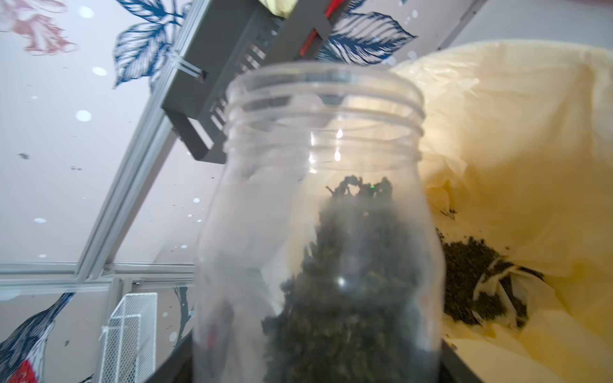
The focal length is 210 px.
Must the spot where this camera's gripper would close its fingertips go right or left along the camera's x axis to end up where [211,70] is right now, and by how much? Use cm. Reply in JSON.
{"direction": "left", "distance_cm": 13.4}

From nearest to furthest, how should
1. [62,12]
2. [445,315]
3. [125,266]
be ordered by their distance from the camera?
[62,12], [445,315], [125,266]

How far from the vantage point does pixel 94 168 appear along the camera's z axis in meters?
0.36

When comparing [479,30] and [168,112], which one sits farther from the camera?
[479,30]

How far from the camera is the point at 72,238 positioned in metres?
0.41

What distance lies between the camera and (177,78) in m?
0.29

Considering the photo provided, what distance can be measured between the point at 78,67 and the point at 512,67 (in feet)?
1.55

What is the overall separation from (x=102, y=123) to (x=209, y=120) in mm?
166

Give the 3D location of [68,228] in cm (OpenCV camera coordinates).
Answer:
(-43.5, 7.1, 39.5)

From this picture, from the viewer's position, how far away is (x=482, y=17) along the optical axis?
0.44m

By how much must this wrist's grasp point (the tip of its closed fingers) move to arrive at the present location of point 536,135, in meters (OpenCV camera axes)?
(0.194, -0.091, 0.086)

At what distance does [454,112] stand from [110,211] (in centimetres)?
51.1

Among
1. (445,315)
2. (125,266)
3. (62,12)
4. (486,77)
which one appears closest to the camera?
(486,77)

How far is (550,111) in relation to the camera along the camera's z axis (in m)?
0.16

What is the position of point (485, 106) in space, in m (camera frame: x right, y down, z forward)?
(0.158, -0.066, 0.188)

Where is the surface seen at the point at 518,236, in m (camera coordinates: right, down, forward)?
(0.300, 0.065, 0.303)

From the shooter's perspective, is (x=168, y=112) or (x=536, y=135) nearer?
(x=536, y=135)

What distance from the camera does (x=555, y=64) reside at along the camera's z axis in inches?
5.21

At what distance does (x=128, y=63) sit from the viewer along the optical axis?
0.31 metres

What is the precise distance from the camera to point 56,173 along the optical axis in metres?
0.34

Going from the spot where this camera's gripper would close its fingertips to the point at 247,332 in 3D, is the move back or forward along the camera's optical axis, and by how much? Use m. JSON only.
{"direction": "back", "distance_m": 0.036}

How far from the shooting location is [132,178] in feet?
1.17

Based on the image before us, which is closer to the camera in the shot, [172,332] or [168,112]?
[168,112]

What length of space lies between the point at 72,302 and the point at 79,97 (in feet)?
1.24

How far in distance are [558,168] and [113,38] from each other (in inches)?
20.37

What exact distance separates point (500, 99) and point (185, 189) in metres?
0.51

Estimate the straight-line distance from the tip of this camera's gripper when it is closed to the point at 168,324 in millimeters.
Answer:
576
